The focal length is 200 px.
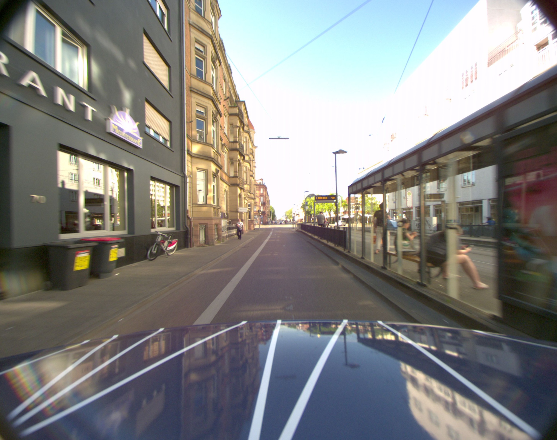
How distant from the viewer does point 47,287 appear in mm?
4139

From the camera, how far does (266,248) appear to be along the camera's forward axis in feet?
40.8

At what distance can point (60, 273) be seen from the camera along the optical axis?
13.4ft

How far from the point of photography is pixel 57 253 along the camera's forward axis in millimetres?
4093

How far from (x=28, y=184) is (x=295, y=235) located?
17696mm

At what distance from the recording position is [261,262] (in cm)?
823

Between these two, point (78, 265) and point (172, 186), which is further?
point (172, 186)

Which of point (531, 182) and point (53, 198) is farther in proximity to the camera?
point (53, 198)

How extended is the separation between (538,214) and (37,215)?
317 inches

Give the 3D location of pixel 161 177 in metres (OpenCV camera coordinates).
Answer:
(-5.28, -1.99, 8.79)

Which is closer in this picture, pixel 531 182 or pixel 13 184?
pixel 531 182

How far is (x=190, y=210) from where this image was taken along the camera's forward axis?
1139 centimetres

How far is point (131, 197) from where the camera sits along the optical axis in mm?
6908

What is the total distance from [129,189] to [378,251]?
8.99 metres

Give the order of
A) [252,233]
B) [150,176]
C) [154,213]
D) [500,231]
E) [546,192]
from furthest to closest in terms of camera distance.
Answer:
[252,233], [154,213], [150,176], [500,231], [546,192]

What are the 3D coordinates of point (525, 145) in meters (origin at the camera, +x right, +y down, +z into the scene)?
(2.43, -0.75, 1.93)

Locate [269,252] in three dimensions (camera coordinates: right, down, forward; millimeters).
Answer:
(-555, 1652, 10575)

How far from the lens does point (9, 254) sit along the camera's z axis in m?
3.78

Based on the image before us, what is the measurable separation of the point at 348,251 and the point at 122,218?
27.1 feet

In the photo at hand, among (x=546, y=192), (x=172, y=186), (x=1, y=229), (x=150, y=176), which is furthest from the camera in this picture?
(x=172, y=186)

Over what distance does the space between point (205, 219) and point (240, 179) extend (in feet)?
35.8

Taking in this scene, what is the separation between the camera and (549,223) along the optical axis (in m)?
1.80

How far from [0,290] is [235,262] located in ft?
19.0
